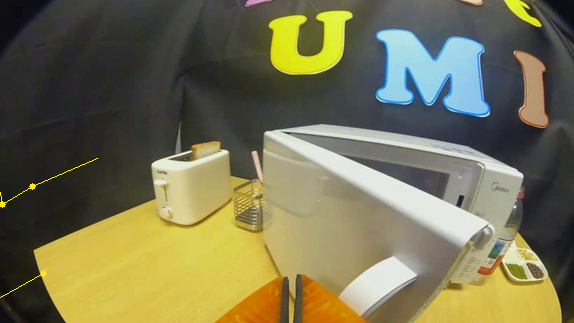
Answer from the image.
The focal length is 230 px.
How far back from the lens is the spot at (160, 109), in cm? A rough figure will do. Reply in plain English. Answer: In this image, the depth of the spot at (160, 109) is roughly 87cm.
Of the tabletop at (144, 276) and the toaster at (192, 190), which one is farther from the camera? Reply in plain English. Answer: For the toaster at (192, 190) versus the tabletop at (144, 276), the deeper object is the toaster.
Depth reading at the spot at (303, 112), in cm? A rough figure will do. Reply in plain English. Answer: The z-distance from the camera to the spot at (303, 112) is 75cm.
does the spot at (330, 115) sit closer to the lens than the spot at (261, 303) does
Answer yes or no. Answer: No
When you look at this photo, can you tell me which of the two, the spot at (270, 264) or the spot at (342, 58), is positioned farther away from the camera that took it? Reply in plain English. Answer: Given the spot at (270, 264) and the spot at (342, 58), the farther one from the lens is the spot at (342, 58).
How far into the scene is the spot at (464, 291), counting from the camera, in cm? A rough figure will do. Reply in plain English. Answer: Along the camera's viewing axis, the spot at (464, 291) is 24cm out.
